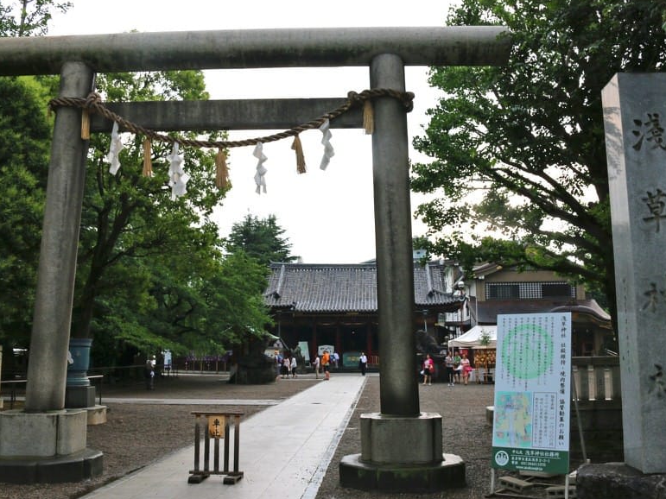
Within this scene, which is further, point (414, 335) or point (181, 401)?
point (181, 401)

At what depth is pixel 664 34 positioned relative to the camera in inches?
242

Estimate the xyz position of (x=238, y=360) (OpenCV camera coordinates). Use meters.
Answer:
(-4.40, 5.20, 30.38)

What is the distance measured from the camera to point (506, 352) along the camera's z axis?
7.08m

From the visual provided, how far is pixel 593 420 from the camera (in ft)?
34.4

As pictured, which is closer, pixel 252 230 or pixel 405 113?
pixel 405 113

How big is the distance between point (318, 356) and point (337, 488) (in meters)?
31.9

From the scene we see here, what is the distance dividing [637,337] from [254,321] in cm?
2300

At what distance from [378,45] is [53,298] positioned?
4.93 metres

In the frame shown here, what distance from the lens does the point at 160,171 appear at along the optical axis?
14.8 m

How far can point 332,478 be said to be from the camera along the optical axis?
7710mm

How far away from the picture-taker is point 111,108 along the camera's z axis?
8342 millimetres

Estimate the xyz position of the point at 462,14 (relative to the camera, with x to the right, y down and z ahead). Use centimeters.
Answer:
(221, -400, 1093)

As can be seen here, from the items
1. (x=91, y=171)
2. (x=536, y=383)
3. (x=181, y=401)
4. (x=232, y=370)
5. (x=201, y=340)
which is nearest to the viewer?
(x=536, y=383)

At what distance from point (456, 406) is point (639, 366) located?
13809 millimetres

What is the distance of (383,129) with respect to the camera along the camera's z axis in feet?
24.7

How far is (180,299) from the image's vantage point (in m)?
26.7

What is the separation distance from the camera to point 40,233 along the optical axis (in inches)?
457

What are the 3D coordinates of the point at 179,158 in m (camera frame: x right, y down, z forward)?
(-1.82, -1.08, 7.75)

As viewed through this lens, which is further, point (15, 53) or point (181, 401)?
point (181, 401)

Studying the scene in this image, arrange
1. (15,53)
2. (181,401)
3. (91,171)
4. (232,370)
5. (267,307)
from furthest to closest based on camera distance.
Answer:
(267,307) → (232,370) → (181,401) → (91,171) → (15,53)

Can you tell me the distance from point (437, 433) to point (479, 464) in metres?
2.21

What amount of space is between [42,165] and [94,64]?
15.4 feet
